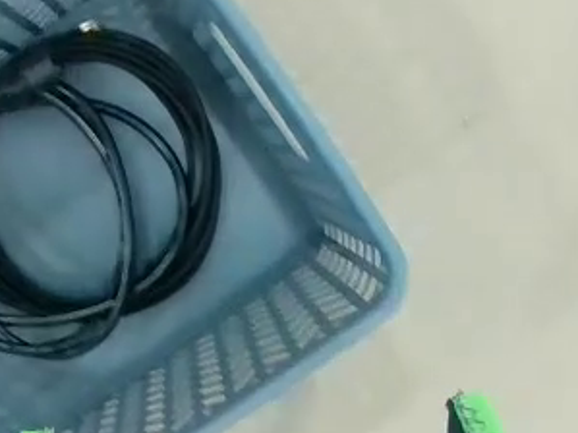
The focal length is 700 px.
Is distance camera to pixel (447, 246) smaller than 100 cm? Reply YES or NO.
YES
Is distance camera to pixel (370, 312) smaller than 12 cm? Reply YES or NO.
NO
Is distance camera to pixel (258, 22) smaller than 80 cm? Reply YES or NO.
YES
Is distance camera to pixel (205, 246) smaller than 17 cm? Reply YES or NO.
NO
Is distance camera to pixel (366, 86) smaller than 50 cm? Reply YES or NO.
YES
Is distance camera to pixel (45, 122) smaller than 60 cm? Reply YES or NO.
YES
